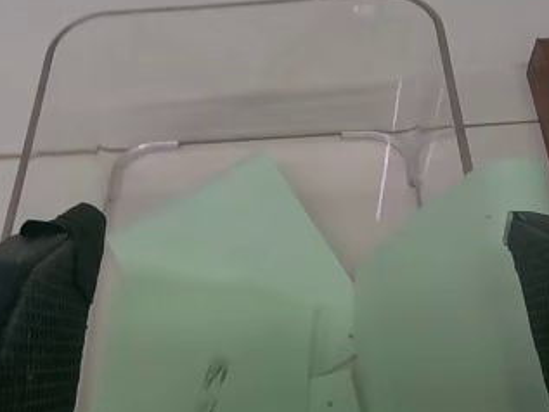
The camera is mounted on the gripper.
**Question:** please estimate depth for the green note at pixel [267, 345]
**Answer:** 0.180m.

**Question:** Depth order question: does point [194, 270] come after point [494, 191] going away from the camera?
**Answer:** Yes.

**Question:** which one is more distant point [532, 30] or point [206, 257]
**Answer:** Point [532, 30].

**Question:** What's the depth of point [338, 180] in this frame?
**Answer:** 0.215m.

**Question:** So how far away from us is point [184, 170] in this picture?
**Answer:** 0.223m.

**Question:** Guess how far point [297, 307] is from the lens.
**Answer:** 0.186m.

